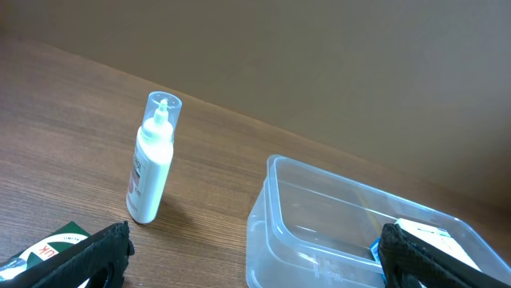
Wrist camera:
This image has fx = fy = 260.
Prompt: What's the minimum gripper opening that fits around the small white bottle at pixel [150, 171], in inches? Answer in a sentence.
Response: For the small white bottle at pixel [150, 171], the width is 1.4 inches.

Prompt: Where along the depth axis is the small white bottle at pixel [150, 171], counting from the camera, in inches? Answer in a sentence.
Response: Looking through the camera, the small white bottle at pixel [150, 171] is about 9.5 inches away.

